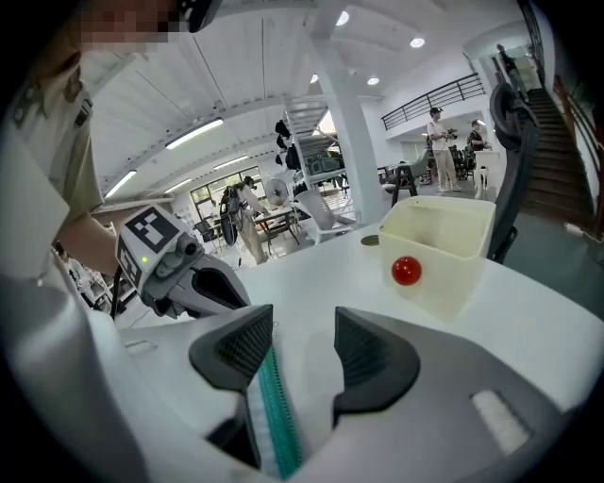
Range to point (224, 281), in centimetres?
17.3 centimetres

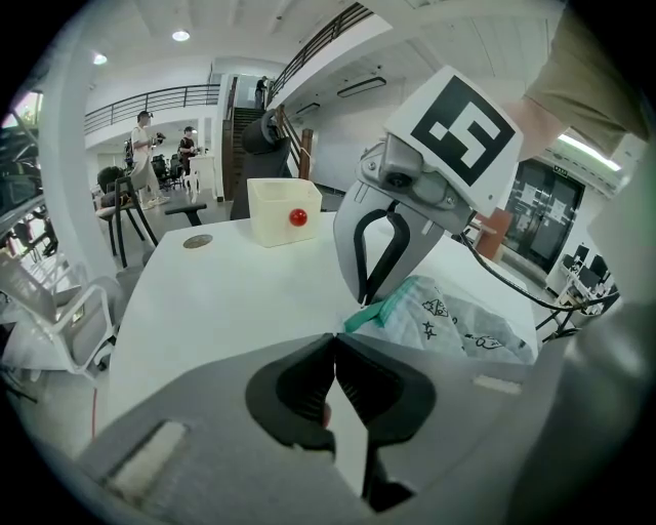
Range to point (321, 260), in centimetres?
24.6 centimetres

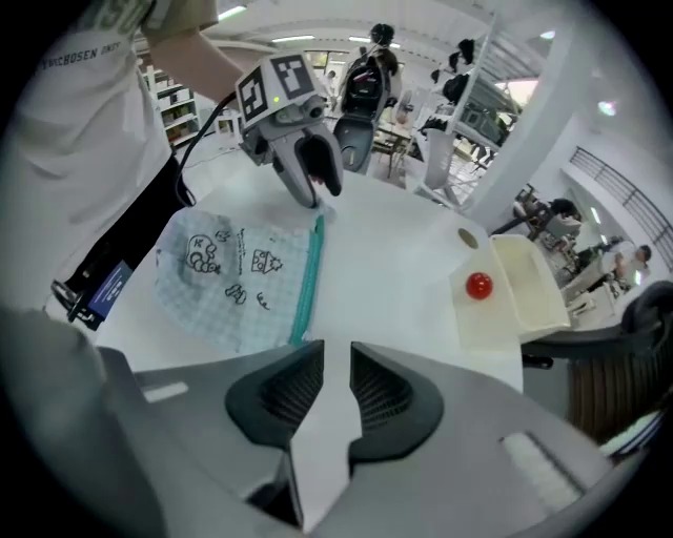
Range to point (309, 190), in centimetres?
17.0 centimetres

